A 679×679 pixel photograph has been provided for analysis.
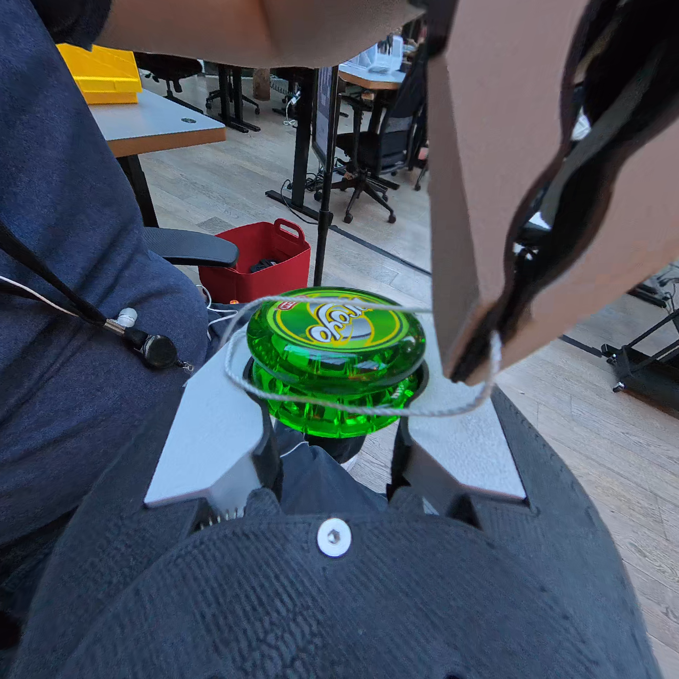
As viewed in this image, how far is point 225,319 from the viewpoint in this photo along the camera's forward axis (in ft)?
1.34

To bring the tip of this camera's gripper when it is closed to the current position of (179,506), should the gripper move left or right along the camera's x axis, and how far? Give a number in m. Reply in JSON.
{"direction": "left", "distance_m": 0.031}

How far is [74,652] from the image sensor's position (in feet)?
0.13

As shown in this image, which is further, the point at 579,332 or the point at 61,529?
the point at 579,332

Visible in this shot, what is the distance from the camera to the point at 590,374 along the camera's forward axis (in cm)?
151.1

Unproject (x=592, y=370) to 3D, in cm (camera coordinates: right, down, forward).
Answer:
(136.0, 16.8, 153.4)

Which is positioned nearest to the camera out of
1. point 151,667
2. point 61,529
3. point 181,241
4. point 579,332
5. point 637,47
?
point 151,667

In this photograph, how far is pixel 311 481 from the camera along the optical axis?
34.1cm

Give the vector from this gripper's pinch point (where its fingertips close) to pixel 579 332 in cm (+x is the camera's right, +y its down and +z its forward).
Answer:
(148.3, -2.9, 160.3)

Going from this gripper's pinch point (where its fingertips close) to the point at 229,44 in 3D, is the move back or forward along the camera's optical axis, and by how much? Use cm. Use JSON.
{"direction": "forward", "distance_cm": 9.4}

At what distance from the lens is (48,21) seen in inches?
8.16

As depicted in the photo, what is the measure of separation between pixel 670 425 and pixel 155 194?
318.5cm

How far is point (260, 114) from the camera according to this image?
3.82m

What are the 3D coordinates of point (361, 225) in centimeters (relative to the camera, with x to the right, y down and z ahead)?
(16.7, -87.6, 218.9)

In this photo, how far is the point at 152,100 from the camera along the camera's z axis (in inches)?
31.16

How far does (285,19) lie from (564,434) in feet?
5.08

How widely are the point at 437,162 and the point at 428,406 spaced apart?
6.0cm

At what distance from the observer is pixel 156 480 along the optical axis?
63 millimetres

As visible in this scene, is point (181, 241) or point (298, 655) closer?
point (298, 655)

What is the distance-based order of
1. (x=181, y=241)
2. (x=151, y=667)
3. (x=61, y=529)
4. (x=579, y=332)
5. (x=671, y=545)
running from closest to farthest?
(x=151, y=667), (x=61, y=529), (x=181, y=241), (x=671, y=545), (x=579, y=332)

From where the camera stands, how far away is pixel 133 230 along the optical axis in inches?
11.57

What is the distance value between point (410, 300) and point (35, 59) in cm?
157.9

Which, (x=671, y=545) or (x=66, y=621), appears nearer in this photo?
(x=66, y=621)

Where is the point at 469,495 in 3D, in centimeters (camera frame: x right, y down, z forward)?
(2.8, 3.3, 6.1)

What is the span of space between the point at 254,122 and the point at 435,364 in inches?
177.20

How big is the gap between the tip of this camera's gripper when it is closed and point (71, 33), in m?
0.31

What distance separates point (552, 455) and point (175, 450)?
0.09 meters
